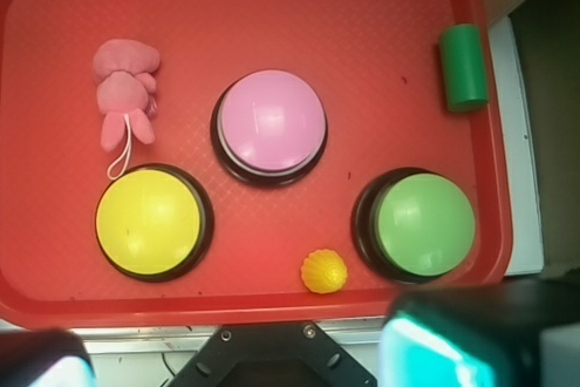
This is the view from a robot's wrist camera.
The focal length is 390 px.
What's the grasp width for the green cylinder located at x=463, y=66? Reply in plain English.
The green cylinder located at x=463, y=66 measures 0.030m across.
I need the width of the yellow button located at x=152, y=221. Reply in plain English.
The yellow button located at x=152, y=221 has a width of 0.071m.
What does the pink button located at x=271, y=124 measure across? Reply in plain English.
Side to side, the width of the pink button located at x=271, y=124 is about 0.076m.
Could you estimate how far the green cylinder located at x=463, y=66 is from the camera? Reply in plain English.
The photo places the green cylinder located at x=463, y=66 at a depth of 0.277m.
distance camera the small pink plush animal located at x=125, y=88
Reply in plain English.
The small pink plush animal located at x=125, y=88 sits 0.259m from the camera.
